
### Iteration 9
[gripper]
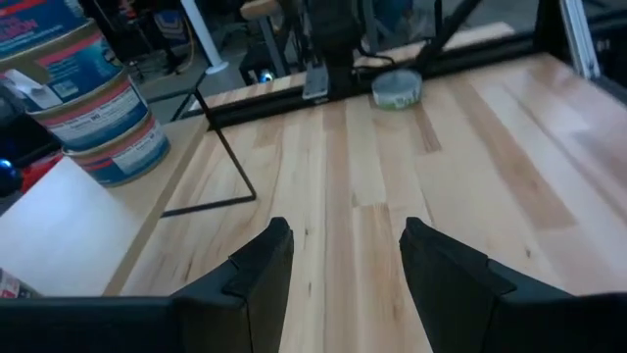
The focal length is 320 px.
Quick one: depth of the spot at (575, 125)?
40.3cm.
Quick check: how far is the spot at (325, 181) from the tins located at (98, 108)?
28.1cm.
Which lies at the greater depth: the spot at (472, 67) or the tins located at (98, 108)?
The spot at (472, 67).

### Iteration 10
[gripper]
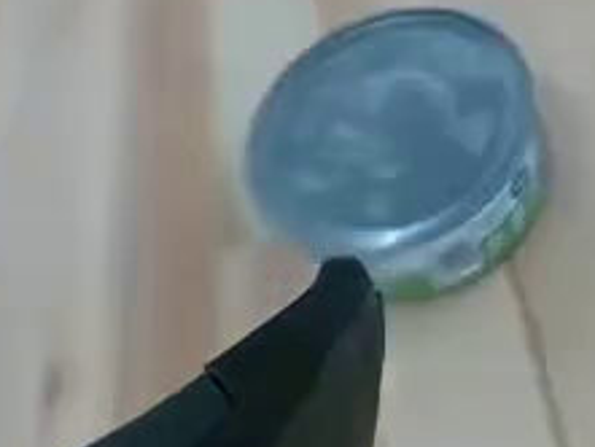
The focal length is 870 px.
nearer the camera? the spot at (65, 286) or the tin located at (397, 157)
The tin located at (397, 157).
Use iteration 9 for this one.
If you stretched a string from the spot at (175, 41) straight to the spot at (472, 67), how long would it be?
408.3cm.
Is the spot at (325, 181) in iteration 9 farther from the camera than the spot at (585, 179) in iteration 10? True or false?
True.
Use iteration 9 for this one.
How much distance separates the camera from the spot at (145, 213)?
25.5cm.
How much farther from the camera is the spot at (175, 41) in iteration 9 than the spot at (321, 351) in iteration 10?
374.1cm.
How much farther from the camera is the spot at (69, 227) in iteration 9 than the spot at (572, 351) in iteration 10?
4.3cm.
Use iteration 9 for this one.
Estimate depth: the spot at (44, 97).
24.2cm.
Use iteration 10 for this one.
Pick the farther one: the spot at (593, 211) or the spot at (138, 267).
The spot at (138, 267).
